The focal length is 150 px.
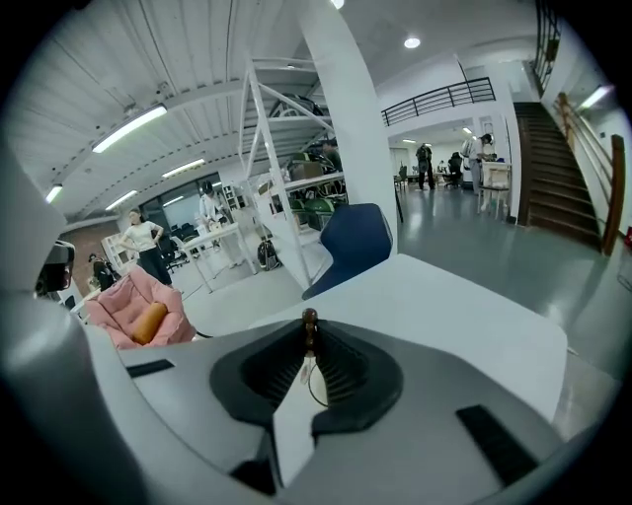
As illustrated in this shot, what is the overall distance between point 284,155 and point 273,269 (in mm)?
1605

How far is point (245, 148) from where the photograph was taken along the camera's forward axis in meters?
1.952

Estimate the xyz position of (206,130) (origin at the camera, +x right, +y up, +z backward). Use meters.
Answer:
(-2.555, 2.745, -2.420)

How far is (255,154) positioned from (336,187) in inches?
33.70

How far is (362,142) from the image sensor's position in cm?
78.8

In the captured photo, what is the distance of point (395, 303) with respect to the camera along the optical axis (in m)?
0.372

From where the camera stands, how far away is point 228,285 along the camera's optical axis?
2.089 meters

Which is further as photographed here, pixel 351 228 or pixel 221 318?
pixel 221 318

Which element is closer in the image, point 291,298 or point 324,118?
point 324,118

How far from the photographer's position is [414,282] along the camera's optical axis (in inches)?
16.36

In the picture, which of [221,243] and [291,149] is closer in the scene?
[291,149]

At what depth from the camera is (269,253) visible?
2156 millimetres

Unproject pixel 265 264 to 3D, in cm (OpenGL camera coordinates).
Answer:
(-79.6, -23.6, -219.0)

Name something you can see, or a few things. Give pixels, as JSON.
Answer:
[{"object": "spoon", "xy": [310, 321]}]

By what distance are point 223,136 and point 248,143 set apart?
7.811 ft

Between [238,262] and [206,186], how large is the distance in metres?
1.544

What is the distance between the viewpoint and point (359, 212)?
2.928ft

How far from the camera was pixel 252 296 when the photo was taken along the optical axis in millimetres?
1725
